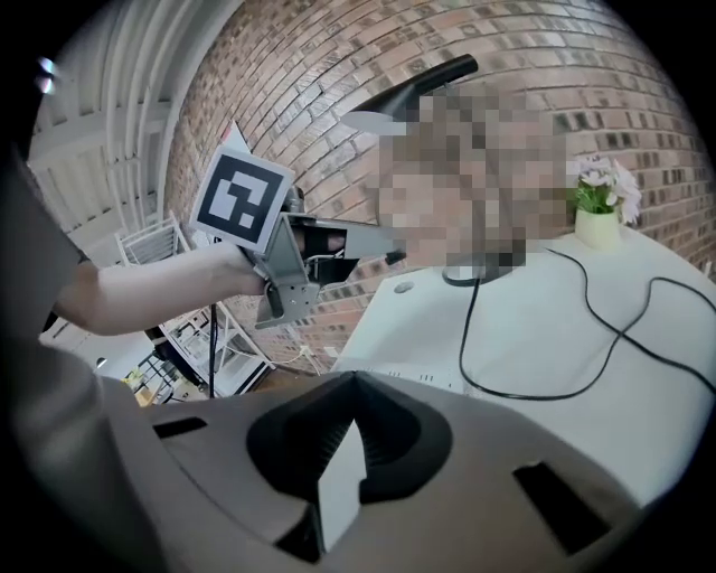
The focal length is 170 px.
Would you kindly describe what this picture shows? A fisheye view from a gripper-mounted camera shows a white table with a black cable, a lamp and potted flowers by a brick wall, along with an arm and a second gripper device bearing a black-and-white square marker, while part of the scene is pixelated.
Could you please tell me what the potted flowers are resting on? On the white table.
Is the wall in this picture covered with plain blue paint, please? No, the wall is made of brick.
What's the straight distance from the point seen at column 437, row 381 over to pixel column 505, row 281? I need it in meters. Just the number. 0.253
In this picture, how far from the camera is the point seen at column 437, row 381? I need it in meters. Just the number. 0.184
